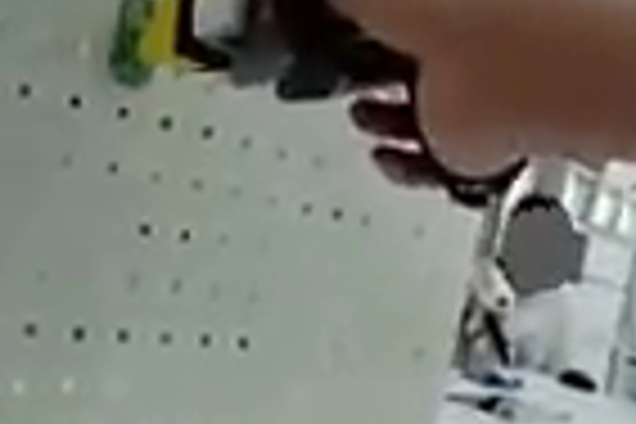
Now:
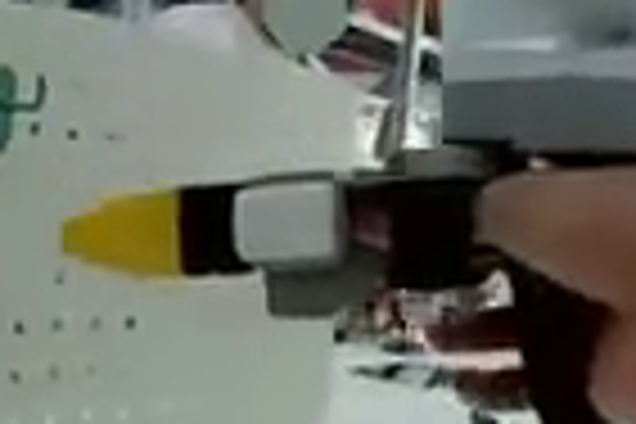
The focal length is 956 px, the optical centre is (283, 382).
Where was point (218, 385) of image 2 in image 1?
[331, 377]
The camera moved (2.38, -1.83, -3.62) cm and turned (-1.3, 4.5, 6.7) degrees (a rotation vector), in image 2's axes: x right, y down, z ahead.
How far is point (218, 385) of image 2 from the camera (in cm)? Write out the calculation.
In image 1: (331, 377)
Lens distortion: small
Without the rotation = (331, 377) rotated by (1.3, -4.5, -6.7) degrees = (254, 354)
Shift in x = 254 - 218 = 36 px
Pixels from centre = 254 - 283 = -29 px
Depth = (focal length * move right - pixels from centre * move ahead) / shift = (956 * 2.38 - (-29) * (-3.62)) / 36 = (2275.28 - 104.98) / 36 = 2170.3 / 36 = 60.3 cm
